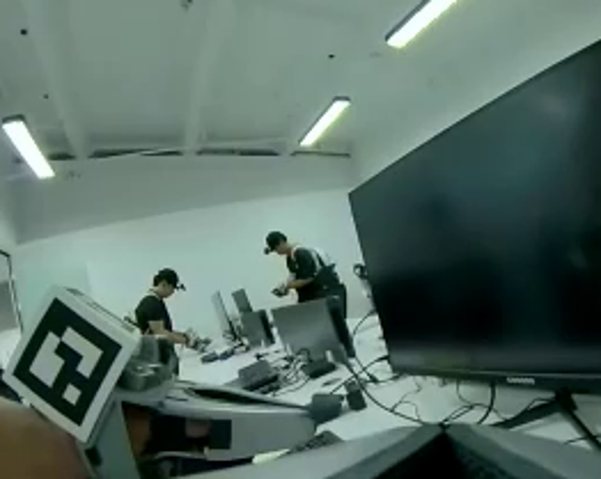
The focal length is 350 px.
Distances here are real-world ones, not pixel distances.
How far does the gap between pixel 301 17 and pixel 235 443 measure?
357.1 centimetres

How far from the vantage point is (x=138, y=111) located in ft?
13.890

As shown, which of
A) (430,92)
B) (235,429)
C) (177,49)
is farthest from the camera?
(430,92)

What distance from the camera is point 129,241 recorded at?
15.810 feet

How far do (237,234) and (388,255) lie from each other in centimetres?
465.1

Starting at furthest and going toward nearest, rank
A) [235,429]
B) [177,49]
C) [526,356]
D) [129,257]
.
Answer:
[129,257] > [177,49] > [526,356] > [235,429]

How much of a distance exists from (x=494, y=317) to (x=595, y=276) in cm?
15.1

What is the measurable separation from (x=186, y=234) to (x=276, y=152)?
1.788 m

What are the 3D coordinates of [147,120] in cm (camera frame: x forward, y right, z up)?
(447.8, -195.9, 143.9)

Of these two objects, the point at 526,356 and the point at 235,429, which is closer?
the point at 235,429

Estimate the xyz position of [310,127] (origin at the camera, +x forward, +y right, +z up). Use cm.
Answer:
(417.7, 7.6, 132.9)

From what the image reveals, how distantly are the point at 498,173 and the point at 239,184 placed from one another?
516.5 centimetres

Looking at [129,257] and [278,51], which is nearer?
[278,51]

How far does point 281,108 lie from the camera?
4666 mm

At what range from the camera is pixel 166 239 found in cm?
491.8

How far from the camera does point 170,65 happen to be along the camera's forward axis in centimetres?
353.4

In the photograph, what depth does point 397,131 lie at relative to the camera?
4442mm

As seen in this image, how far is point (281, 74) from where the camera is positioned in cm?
393.8

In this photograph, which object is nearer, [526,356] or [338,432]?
[526,356]

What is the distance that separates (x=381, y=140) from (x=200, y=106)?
2379mm

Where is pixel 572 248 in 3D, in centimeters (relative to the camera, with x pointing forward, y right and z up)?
(27.2, 26.5, -0.9)

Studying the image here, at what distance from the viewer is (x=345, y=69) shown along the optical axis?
3883 millimetres

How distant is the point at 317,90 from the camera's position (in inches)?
168.21
